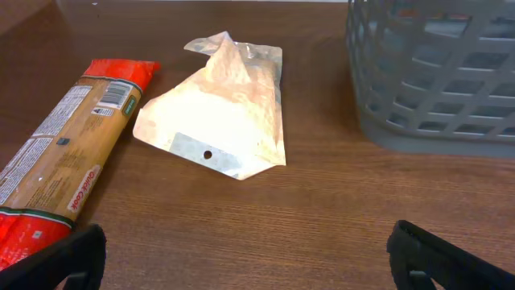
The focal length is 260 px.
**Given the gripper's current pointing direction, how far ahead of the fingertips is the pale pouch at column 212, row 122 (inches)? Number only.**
6

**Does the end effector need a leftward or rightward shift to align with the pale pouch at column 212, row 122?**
left

